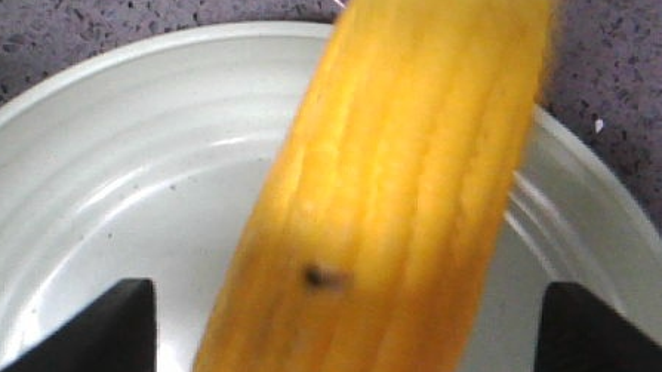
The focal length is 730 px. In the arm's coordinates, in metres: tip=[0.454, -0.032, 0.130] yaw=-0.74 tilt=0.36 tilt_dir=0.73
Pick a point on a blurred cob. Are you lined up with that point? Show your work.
Blurred cob: at (399, 234)
Going straight down, the gripper lands at: (350, 313)
Gap right in the picture ≈ 0.009 m
Gap up in the picture ≈ 0.015 m
Picture right, in the arm's axes = (cos(yaw), sin(yaw)) = (cos(-0.74), sin(-0.74)) = (0.738, -0.674)
Picture up, in the arm's axes = (-sin(yaw), cos(yaw)) = (0.674, 0.738)
Move = gap right × picture right + gap up × picture up = 0.009 × (0.738, -0.674) + 0.015 × (0.674, 0.738) = (0.017, 0.005) m
Goal = tip + move = (0.454, -0.032) + (0.017, 0.005) = (0.471, -0.027) m
Distance to move = √(0.017² + 0.005²) = 0.018 m
Lined up (within 0.02 m)? 0.018 < 0.02, so yes
